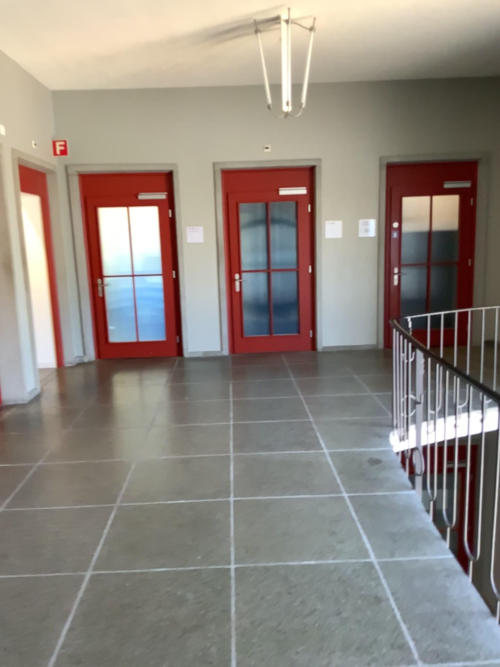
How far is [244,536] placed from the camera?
2879 millimetres

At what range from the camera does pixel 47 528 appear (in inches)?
118

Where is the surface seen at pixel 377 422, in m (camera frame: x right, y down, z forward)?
(1.05, 0.79, 4.49)

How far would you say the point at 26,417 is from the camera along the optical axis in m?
4.88

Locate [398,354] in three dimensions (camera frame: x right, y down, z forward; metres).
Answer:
(0.98, 0.19, 3.61)

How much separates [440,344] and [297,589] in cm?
276

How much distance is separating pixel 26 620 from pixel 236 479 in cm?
156

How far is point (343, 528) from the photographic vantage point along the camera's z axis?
292cm

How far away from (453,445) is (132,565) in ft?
5.47

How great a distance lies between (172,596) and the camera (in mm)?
2412

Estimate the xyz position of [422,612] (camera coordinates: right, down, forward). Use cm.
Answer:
(72, 119, 228)

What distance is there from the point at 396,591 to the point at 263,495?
43.2 inches

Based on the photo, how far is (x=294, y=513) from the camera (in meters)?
3.11

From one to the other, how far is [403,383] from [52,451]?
8.53 feet

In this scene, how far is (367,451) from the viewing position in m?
3.92

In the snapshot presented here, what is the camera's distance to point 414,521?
9.75 feet

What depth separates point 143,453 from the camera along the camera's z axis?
13.2ft
